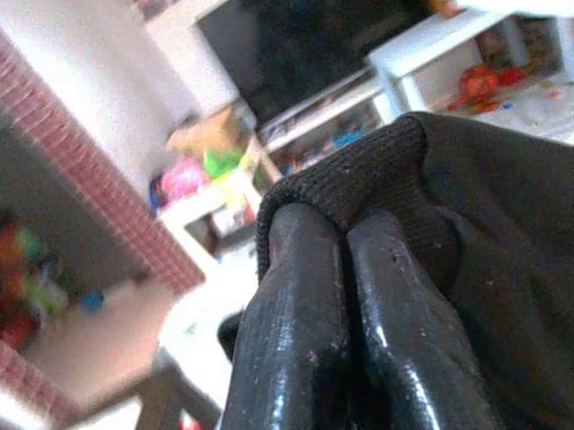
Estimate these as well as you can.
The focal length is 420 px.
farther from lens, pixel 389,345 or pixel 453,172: Pixel 453,172
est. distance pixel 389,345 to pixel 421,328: 5 millimetres
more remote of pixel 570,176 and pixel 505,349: Pixel 570,176
